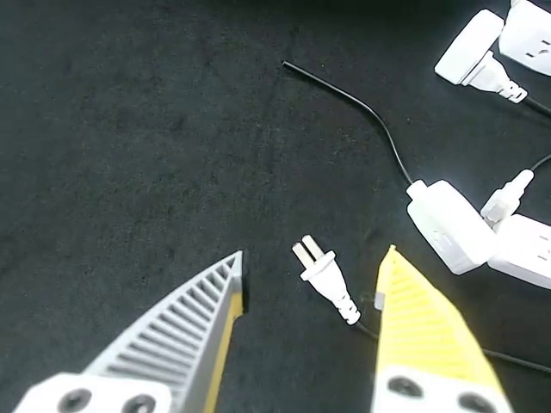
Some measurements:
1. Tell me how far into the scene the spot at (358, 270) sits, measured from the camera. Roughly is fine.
From where the picture was taken, the spot at (358, 270) is about 23 centimeters away.
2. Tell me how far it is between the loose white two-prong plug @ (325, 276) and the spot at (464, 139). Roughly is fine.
Going straight from the loose white two-prong plug @ (325, 276) to the spot at (464, 139) covers 14 centimeters.
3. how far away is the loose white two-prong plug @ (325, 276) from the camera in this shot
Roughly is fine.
The z-distance from the camera to the loose white two-prong plug @ (325, 276) is 22 centimeters.
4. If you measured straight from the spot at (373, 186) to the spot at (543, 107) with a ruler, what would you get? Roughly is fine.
The spot at (373, 186) and the spot at (543, 107) sit about 14 centimeters from each other.
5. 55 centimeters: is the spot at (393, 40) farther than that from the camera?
no
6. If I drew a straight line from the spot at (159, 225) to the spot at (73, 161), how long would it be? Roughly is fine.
The actual distance between the spot at (159, 225) and the spot at (73, 161) is close to 7 centimeters.
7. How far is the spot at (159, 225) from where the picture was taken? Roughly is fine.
The range from the camera to the spot at (159, 225) is 24 centimeters.
